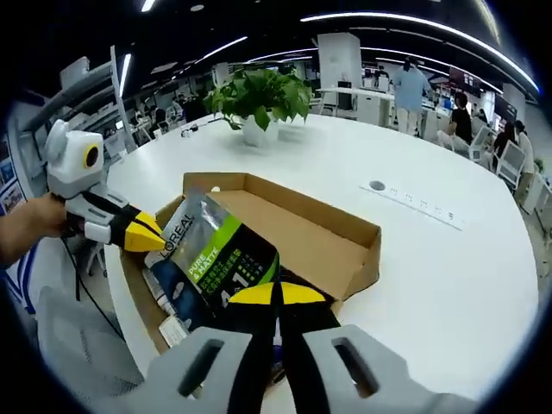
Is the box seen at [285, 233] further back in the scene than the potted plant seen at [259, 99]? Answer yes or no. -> no
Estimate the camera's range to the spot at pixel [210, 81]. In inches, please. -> 198.6 inches
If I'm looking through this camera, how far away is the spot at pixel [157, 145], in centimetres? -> 103.1 centimetres
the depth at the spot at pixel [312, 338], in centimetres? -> 5.2 centimetres
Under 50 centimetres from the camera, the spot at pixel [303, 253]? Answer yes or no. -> yes
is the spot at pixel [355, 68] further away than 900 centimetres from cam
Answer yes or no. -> no
